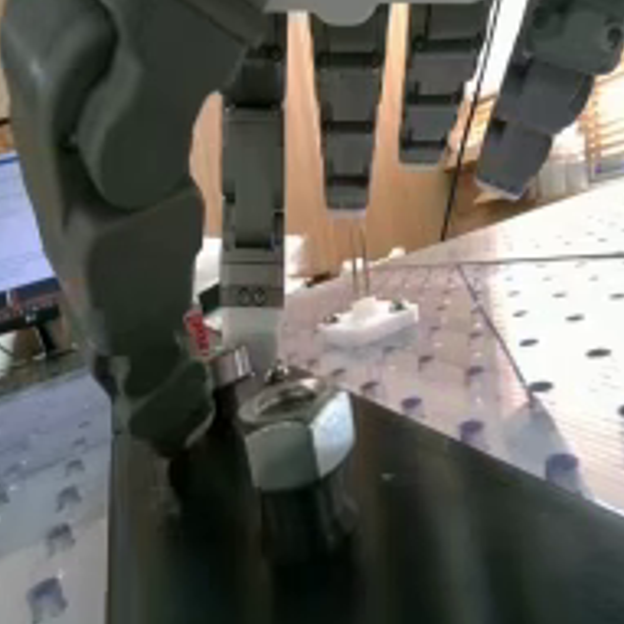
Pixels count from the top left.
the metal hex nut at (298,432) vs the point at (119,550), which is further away The point at (119,550).
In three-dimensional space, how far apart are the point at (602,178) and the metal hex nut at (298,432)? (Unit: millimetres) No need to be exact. 3048mm.
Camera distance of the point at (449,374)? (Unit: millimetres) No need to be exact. 145mm.
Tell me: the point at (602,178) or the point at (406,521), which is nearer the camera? The point at (406,521).
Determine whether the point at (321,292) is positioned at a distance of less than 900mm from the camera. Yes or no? Yes.
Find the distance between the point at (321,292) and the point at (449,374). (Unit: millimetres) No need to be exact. 262mm.
